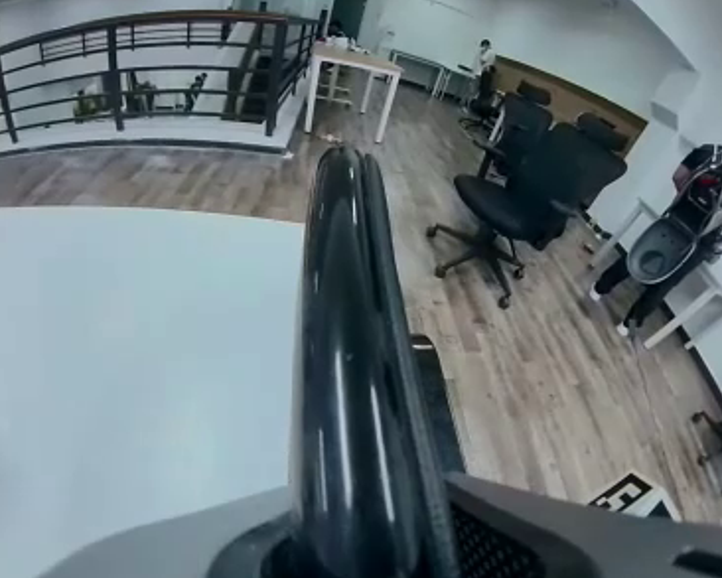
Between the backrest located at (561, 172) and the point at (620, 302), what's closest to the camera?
the backrest located at (561, 172)
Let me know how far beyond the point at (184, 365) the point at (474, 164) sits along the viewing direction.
~10.3 ft
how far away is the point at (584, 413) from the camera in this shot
~3.8 ft
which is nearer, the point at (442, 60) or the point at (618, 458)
the point at (618, 458)
